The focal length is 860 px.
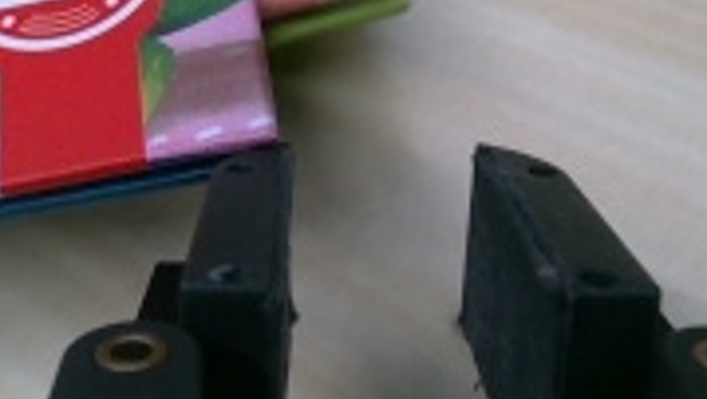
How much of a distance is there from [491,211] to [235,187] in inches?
1.09

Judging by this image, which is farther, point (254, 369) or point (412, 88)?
point (412, 88)

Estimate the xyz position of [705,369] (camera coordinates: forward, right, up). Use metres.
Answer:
(0.068, 0.027, -0.013)

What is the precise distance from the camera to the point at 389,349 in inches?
5.06

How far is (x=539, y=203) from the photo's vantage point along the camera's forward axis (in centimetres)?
8.6

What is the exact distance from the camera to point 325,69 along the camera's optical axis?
150 mm

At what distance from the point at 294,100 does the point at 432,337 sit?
0.156ft

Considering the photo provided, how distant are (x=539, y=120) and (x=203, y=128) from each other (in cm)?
7.0

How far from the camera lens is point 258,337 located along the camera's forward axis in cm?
6.9

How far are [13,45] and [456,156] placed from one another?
0.231ft

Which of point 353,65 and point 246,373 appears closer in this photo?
point 246,373

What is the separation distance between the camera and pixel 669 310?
5.08 inches

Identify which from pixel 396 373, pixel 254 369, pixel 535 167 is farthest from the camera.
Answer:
pixel 396 373

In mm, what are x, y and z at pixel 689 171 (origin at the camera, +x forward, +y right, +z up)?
(138, 52, 5)

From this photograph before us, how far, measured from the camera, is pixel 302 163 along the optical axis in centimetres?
14.3

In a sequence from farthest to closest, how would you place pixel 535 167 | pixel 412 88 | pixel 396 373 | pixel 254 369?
pixel 412 88 → pixel 396 373 → pixel 535 167 → pixel 254 369

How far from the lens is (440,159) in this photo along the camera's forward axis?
5.57 inches

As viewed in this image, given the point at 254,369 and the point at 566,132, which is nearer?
the point at 254,369

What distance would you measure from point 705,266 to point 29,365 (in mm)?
103

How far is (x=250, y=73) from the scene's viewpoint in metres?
0.10

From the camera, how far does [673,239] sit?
133 mm

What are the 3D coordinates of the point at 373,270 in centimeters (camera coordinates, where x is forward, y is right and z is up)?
(13.4, 0.3, -1.1)

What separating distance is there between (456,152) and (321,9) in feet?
0.11
